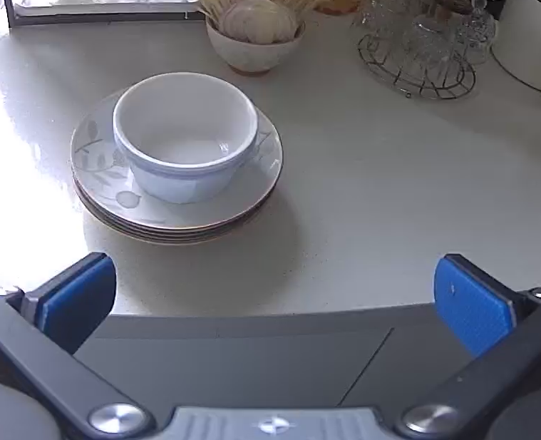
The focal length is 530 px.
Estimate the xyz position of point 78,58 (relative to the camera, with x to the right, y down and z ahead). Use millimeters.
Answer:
(-236, -191, 604)

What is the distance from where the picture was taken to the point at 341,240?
1.591ft

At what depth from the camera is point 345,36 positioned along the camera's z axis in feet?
2.354

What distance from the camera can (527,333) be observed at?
3.29 inches

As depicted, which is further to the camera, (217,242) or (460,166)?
(460,166)

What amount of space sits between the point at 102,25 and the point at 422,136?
437 millimetres

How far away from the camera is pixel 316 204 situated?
508 mm

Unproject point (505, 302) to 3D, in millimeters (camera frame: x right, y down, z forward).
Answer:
(49, 19, 105)

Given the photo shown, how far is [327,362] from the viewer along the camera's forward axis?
1.686ft

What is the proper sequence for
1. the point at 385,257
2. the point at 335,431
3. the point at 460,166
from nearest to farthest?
1. the point at 335,431
2. the point at 385,257
3. the point at 460,166

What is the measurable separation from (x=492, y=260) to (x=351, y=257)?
0.144 metres

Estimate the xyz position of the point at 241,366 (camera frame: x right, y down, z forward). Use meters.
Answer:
(-0.026, 0.136, 0.483)

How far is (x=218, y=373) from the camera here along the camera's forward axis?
0.488 meters

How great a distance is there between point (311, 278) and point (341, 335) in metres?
0.061

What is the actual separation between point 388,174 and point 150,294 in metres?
0.274

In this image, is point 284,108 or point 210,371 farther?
point 284,108

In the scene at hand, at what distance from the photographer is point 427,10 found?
1.859 ft

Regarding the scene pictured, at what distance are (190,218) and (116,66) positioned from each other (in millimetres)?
281

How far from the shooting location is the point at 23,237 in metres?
0.433

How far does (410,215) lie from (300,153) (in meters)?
0.130

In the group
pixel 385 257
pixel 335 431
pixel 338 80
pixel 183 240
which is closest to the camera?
pixel 335 431

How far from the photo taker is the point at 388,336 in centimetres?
49.9

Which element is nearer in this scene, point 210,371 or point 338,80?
point 210,371
